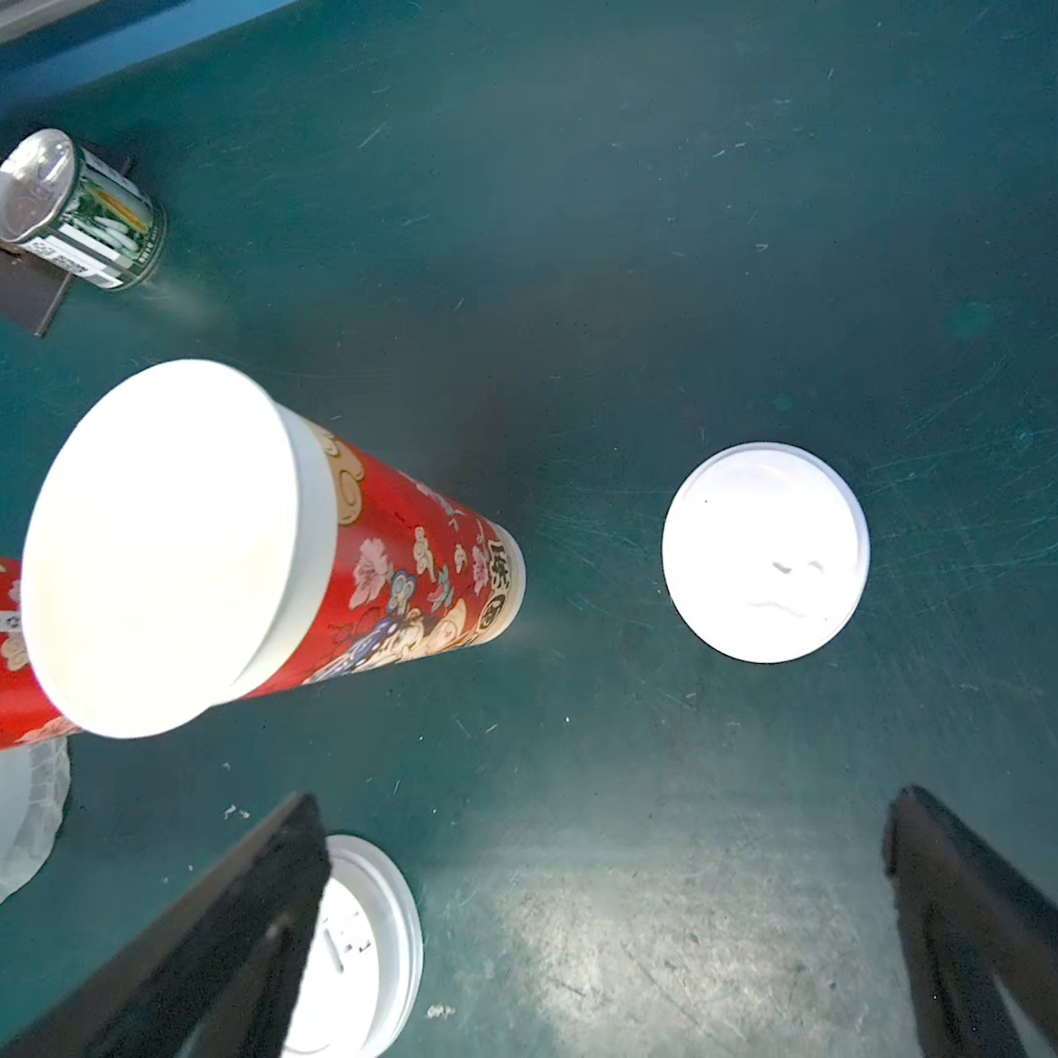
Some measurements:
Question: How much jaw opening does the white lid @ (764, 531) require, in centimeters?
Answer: 8.8 centimetres

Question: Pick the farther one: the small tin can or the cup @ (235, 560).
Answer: the small tin can

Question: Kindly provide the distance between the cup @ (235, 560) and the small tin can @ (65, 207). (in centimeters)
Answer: 38.5 centimetres

